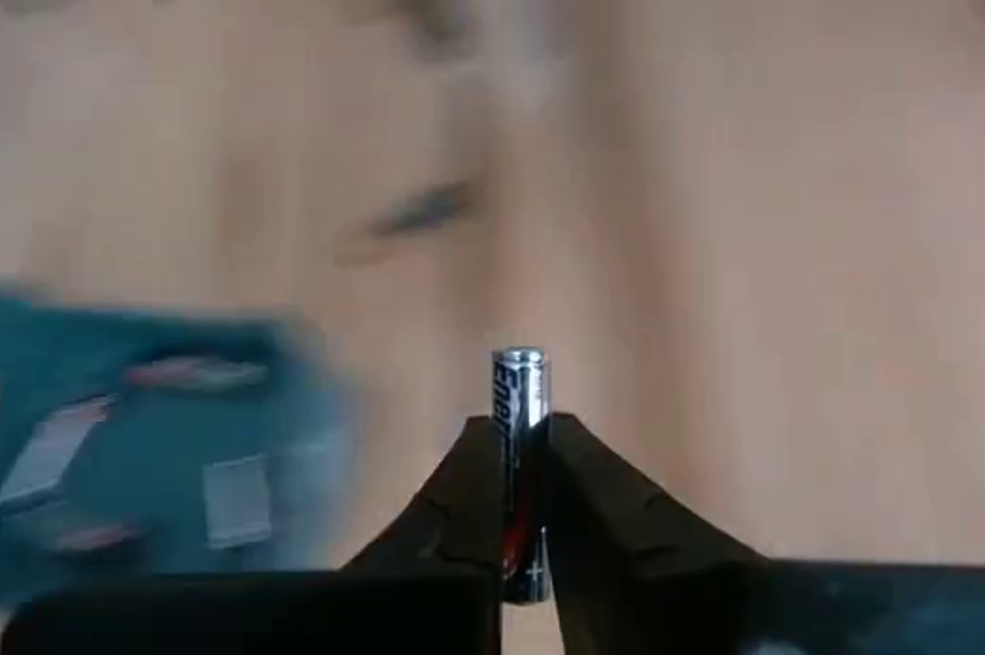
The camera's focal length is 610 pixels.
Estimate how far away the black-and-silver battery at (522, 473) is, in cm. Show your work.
Physical span ≈ 4.0 cm
Edge pixels: (522, 349), (522, 603)
Span in the image = 603 - 349 = 254 px
Distance from the camera = focal length × physical span / span in the image = 610 × 4.0 / 254 = 9.6 cm
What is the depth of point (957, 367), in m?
0.192
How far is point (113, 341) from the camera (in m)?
0.251
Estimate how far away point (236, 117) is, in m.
0.287
